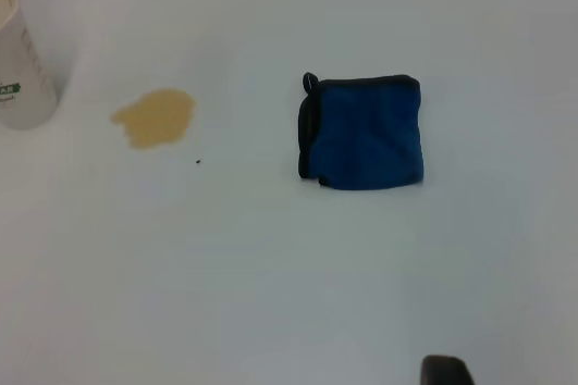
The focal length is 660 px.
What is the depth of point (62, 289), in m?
0.55
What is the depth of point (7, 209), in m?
0.60
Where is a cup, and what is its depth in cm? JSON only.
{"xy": [4, 58], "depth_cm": 55.1}
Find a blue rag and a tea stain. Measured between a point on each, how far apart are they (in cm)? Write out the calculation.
Blue rag: at (363, 132), depth ≈ 59.4 cm
Tea stain: at (152, 118), depth ≈ 64.0 cm
Difference across the image ≈ 20.0 cm
Depth difference = 64.0 - 59.4 = 4.6 cm
Distance = √(difference across the image² + depth difference²) = √(20.0² + 4.6²) = 20.5 cm
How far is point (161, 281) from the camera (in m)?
0.55
